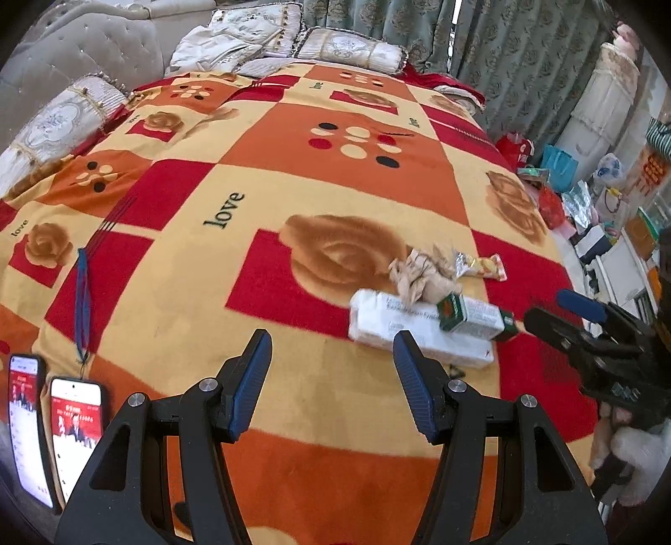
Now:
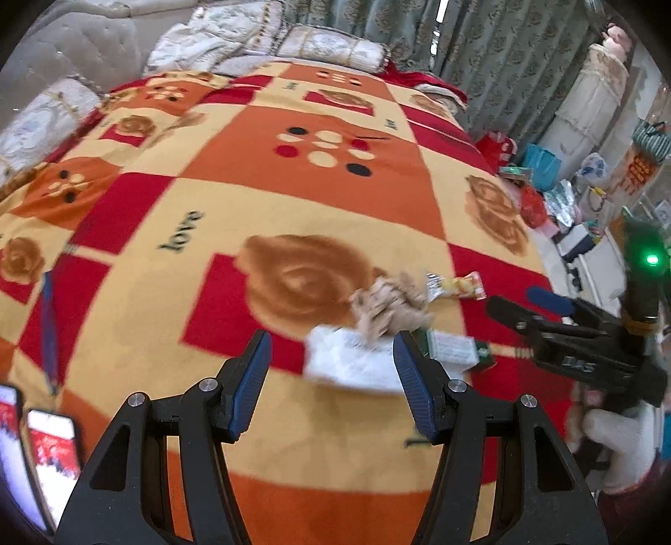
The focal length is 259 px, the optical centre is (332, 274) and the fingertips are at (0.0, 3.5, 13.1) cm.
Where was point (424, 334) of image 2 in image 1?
[457, 297]
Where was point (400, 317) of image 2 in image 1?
[434, 284]
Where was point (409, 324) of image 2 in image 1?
[442, 290]
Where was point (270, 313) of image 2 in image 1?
[313, 282]
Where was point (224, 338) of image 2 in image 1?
[269, 304]
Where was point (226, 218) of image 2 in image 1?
[267, 199]
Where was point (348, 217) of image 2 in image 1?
[381, 202]
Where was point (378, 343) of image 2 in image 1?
[414, 307]
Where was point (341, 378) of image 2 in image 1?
[382, 336]
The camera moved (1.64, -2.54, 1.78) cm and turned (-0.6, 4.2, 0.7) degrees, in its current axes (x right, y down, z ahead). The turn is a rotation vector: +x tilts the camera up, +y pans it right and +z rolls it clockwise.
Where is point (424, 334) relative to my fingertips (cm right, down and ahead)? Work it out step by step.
Same point in image 1: (457, 297)
Lens distortion: small
Corrected for the turn = (457, 297) rotated by (0.6, -4.2, -0.7) degrees = (435, 292)
Disparity in y = 292 - 334 = -42 px
Pixels from centre = 292 - 274 = 18 px
Depth = (focal length * move down - pixels from centre * move ahead) / disparity = (259 * (-2.54) - 18 * 1.78) / (-42) = (-657.86 - 32.04) / (-42) = -689.9 / (-42) = 16.4 cm
Right of the camera ~ 6.3 cm
Down from the camera ~ 4.0 cm
From the fingertips = (right, down, depth) - fingertips = (6.3, 4.0, 16.4) - (0.0, 3.5, 13.1) = (6.3, 0.5, 3.3) cm
Between the fingers? no
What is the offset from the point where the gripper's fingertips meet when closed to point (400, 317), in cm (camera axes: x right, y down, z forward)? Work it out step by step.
Same point in image 1: (434, 284)
Lens distortion: small
Corrected for the turn = (434, 284) rotated by (0.6, -4.2, -0.7) degrees = (413, 280)
Disparity in y = 280 - 317 = -37 px
Pixels from centre = 280 - 274 = 6 px
Depth = (focal length * move down - pixels from centre * move ahead) / disparity = (259 * (-2.54) - 6 * 1.78) / (-37) = (-657.86 - 10.68) / (-37) = -668.54 / (-37) = 18.1 cm
Right of the camera ~ 4.9 cm
Down from the camera ~ 3.1 cm
From the fingertips = (right, down, depth) - fingertips = (4.9, 3.1, 18.1) - (0.0, 3.5, 13.1) = (4.9, -0.4, 5.0) cm
Between the fingers? no
